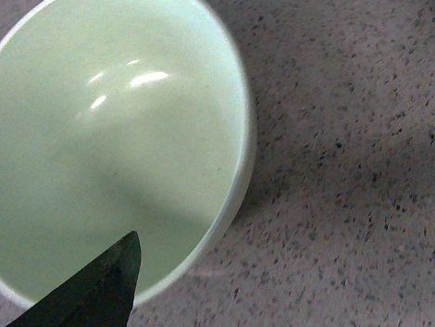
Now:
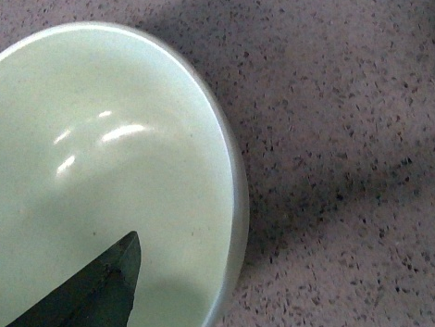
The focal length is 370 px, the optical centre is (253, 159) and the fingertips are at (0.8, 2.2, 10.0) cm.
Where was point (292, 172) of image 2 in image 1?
[296, 123]
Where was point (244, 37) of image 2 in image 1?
[260, 3]
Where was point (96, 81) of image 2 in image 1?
[130, 27]
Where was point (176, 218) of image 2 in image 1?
[189, 159]
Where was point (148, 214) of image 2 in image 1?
[165, 155]
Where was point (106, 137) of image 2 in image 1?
[134, 82]
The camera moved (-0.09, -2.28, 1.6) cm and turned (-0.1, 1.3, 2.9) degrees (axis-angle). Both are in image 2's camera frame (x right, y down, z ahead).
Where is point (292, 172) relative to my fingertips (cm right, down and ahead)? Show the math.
Same point in image 1: (296, 123)
Lens distortion: small
Corrected for the turn = (296, 123) rotated by (0.1, -1.3, -2.9) degrees = (286, 121)
Parallax in y = 121 - 172 = -51 px
Pixels from centre = 121 - 159 = -38 px
Depth = (focal length · move down - pixels from centre · move ahead) / parallax = (370 · (-2.28) - (-38) · 1.6) / (-51) = (-843.6 - (-60.8)) / (-51) = -782.8 / (-51) = 15.3 cm
Right of the camera = (x - centre x) · depth / focal length = (292 - 253) · 15.3 / 370 = 1.6 cm
Down from the camera = (y - centre y) · depth / focal length = (172 - 159) · 15.3 / 370 = 0.5 cm
Offset = (right, down, depth) - fingertips = (1.6, 0.5, 15.3) - (0.8, 2.2, 10.0) = (0.8, -1.7, 5.3) cm
Between the fingers? no
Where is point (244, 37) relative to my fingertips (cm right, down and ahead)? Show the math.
Same point in image 1: (260, 3)
Lens distortion: small
Corrected for the turn = (260, 3) rotated by (0.1, -1.3, -2.9) degrees = (244, 2)
Parallax in y = 2 - 37 = -35 px
Pixels from centre = 2 - 159 = -157 px
Depth = (focal length · move down - pixels from centre · move ahead) / parallax = (370 · (-2.28) - (-157) · 1.6) / (-35) = (-843.6 - (-251.2)) / (-35) = -592.4 / (-35) = 16.9 cm
Right of the camera = (x - centre x) · depth / focal length = (244 - 253) · 16.9 / 370 = -0.4 cm
Down from the camera = (y - centre y) · depth / focal length = (37 - 159) · 16.9 / 370 = -5.6 cm
Offset = (right, down, depth) - fingertips = (-0.4, -5.6, 16.9) - (0.8, 2.2, 10.0) = (-1.2, -7.8, 6.9) cm
Between the fingers? no
